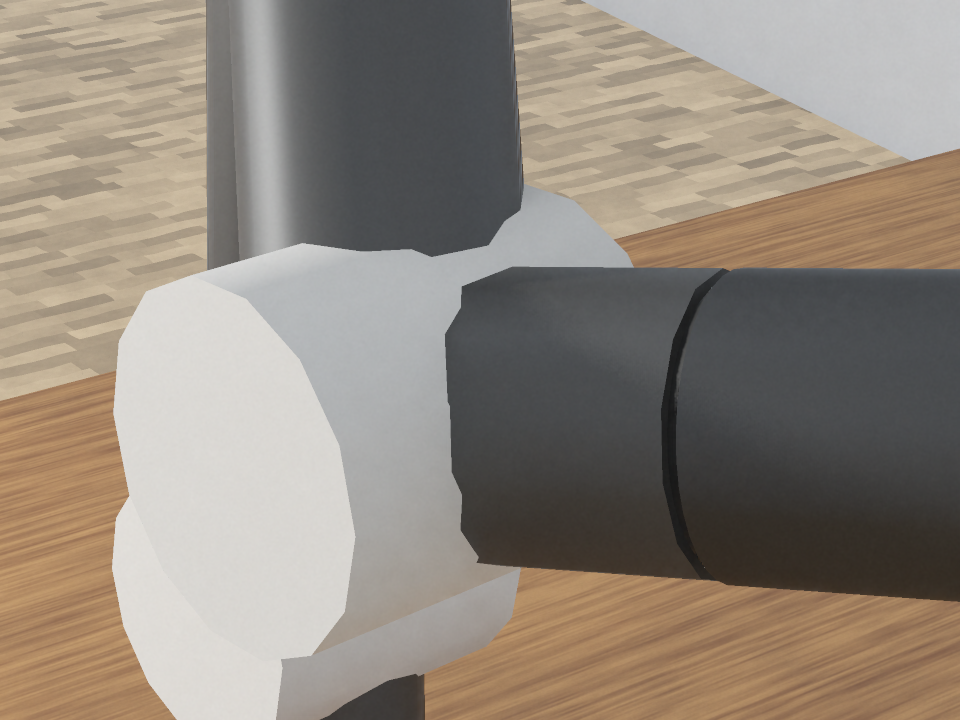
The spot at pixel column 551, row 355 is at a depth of 0.447 m.
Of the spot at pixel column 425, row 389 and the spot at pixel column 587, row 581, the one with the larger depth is the spot at pixel column 587, row 581.
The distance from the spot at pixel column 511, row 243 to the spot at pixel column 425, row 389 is 0.043 m.
